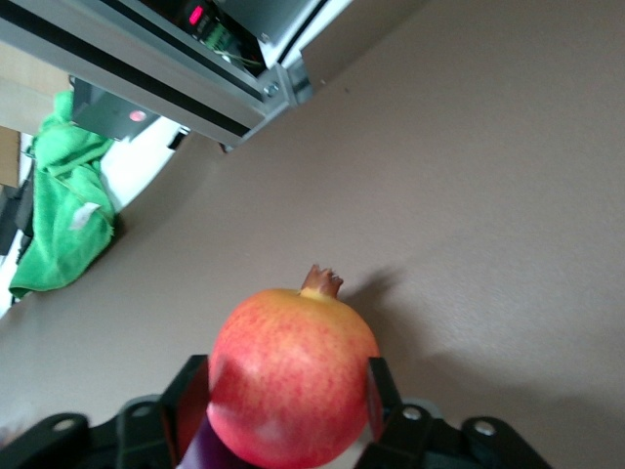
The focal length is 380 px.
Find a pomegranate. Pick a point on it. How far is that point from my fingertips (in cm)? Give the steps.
Where the fingertips would meet: pixel (290, 373), depth ≈ 16.4 cm
Pomegranate: pixel (287, 409), depth ≈ 12.2 cm
Forward = object depth - fingertip depth = 12.2 - 16.4 = -4.2 cm
Right of the fingertips ≈ 0.2 cm
Down from the fingertips ≈ -0.3 cm
Straight-line distance = √(forward² + right² + down²) = √((-4.2)² + 0.2² + (-0.3)²) = 4.2 cm
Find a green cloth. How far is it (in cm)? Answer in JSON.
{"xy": [68, 239], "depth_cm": 45.8}
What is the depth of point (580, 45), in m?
0.164
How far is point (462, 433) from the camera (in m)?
0.103
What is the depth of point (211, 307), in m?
0.281
